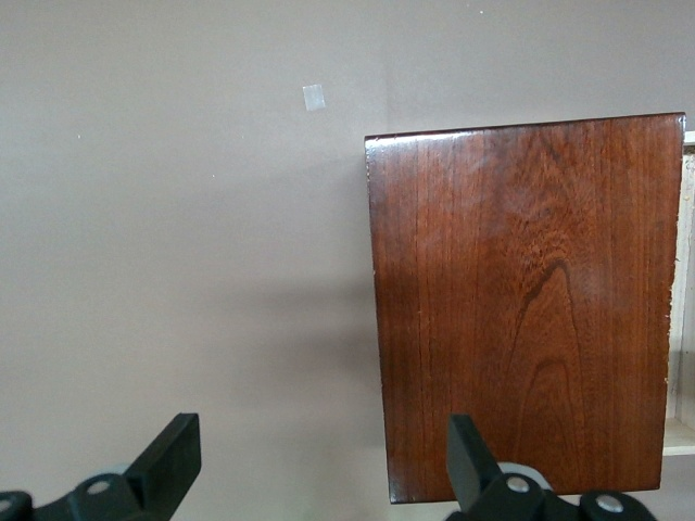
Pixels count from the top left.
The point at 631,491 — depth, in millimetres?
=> The depth is 395 mm.
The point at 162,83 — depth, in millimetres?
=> The depth is 530 mm.
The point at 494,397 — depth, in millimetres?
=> The depth is 379 mm.
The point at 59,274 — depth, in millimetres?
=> The depth is 580 mm.
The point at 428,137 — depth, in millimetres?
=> The depth is 337 mm.
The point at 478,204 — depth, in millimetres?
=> The depth is 346 mm.
